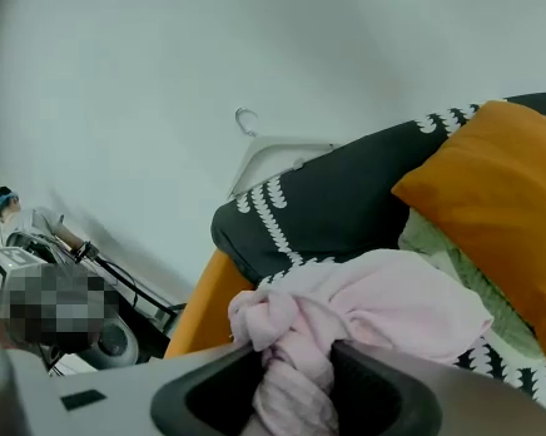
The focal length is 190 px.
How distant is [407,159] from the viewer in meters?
0.401

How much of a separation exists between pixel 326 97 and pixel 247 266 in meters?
0.607

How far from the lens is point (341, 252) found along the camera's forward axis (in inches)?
22.58

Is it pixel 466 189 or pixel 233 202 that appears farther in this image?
pixel 233 202

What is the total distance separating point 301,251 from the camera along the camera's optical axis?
63.0 cm

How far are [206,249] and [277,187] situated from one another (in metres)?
0.483

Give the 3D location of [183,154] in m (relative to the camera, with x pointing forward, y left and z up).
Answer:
(0.640, 0.312, 0.223)

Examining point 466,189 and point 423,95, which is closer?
point 466,189

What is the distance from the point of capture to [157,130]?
0.615 meters

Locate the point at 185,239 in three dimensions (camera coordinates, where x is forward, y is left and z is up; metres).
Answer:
(0.856, 0.406, -0.094)

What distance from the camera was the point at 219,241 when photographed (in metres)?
0.706

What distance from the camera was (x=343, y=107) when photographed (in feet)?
1.452

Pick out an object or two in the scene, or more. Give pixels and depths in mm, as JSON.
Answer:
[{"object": "cloth", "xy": [297, 390], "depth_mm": 68}]

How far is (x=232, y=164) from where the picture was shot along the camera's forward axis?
2.013 feet

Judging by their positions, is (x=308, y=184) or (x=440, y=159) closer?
(x=440, y=159)

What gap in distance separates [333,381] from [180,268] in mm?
1084

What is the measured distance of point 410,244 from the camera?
369 millimetres

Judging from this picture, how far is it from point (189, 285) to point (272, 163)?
0.885 meters
